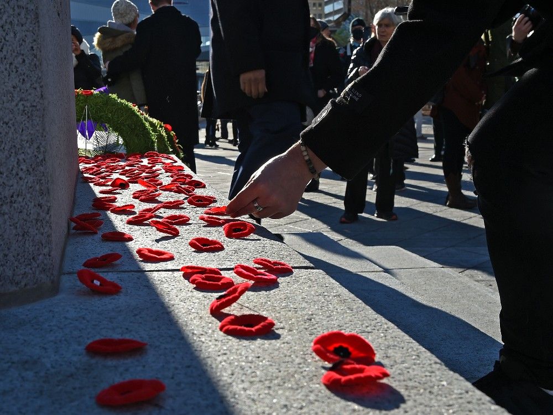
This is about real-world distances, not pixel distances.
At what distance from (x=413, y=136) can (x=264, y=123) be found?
128 inches

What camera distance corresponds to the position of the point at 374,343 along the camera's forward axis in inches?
65.2

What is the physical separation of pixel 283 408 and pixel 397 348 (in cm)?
41

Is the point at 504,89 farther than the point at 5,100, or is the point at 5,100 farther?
the point at 504,89

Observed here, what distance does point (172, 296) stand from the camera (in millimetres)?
2004

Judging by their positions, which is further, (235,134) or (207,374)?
(235,134)

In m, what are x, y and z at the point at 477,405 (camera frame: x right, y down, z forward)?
(0.38, 0.37, 1.35)

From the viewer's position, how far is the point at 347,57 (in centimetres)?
1266

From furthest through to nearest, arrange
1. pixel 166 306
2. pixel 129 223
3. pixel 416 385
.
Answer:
pixel 129 223
pixel 166 306
pixel 416 385

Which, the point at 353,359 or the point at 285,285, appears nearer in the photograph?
the point at 353,359

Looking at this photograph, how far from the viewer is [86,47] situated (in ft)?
33.8

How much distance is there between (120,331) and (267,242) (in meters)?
1.07

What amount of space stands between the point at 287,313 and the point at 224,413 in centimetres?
57

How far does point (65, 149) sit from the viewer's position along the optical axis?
2988mm

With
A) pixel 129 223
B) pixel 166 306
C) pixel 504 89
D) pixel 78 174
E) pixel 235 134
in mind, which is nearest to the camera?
pixel 166 306

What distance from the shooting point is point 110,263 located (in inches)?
90.8

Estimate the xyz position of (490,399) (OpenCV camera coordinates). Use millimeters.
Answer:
(415, 372, 1396)

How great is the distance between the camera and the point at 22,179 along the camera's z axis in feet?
6.42

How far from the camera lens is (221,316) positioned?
1.83m

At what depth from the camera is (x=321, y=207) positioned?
733 cm

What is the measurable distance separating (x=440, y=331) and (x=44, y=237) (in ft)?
5.31

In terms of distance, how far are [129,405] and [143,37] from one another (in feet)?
20.3

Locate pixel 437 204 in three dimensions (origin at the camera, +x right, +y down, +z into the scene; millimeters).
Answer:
(1669, -32, 7484)
